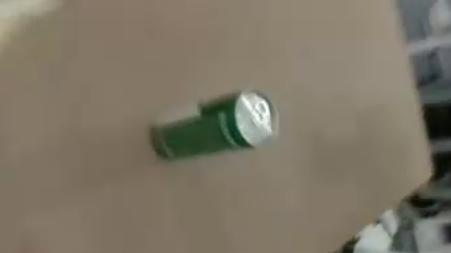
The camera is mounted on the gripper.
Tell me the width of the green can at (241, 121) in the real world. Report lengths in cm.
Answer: Maybe 4.6 cm.
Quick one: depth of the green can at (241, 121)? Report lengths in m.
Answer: It's roughly 0.394 m from the lens.
